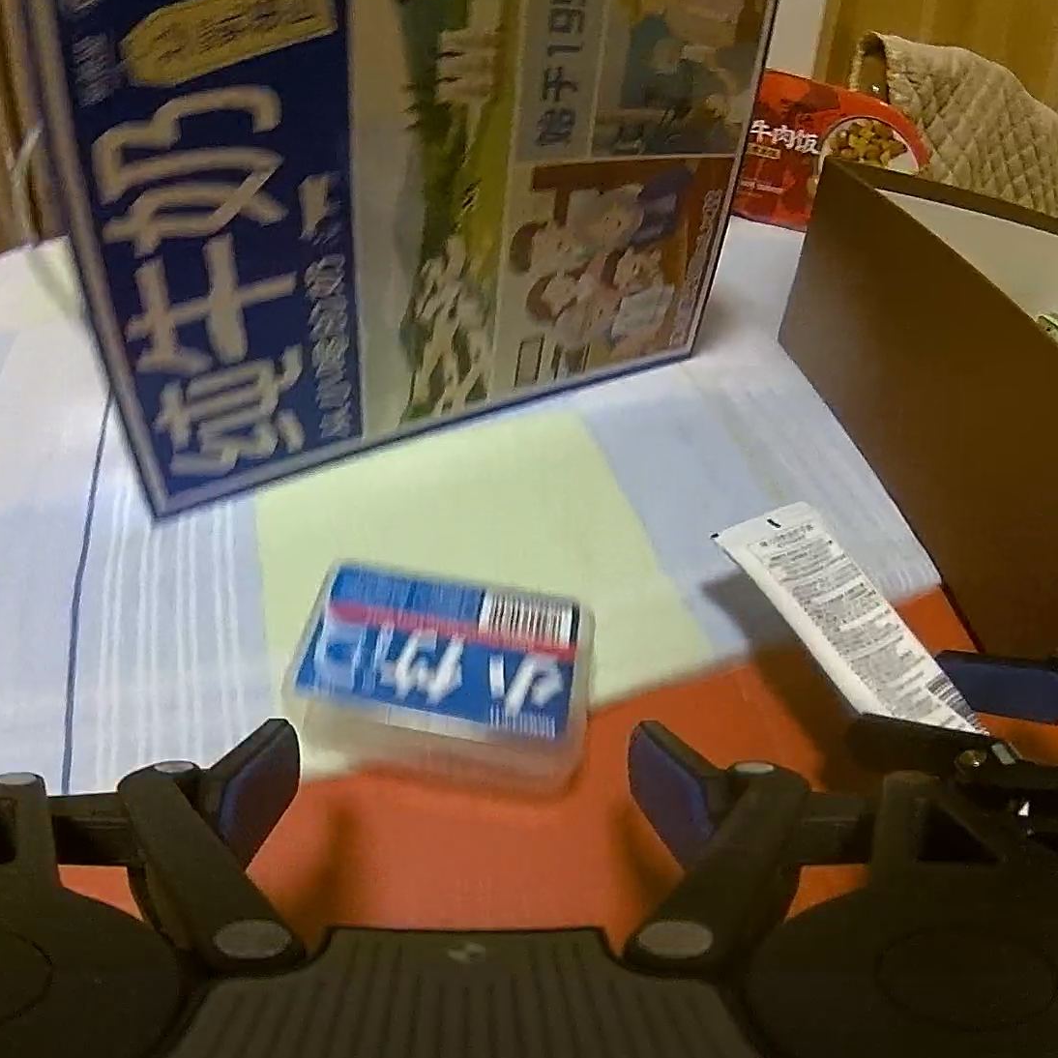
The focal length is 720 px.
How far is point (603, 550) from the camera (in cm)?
26.9
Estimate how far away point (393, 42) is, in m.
0.175
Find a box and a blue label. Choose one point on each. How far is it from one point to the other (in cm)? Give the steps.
Box: pixel (369, 193), depth ≈ 21.2 cm
Blue label: pixel (477, 657), depth ≈ 19.9 cm
Difference across the image ≈ 14.9 cm
Depth difference = 21.2 − 19.9 = 1.3 cm
Straight-line distance = √(difference across the image² + depth difference²) = √(14.9² + 1.3²) = 15.0 cm
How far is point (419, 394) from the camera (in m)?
0.288
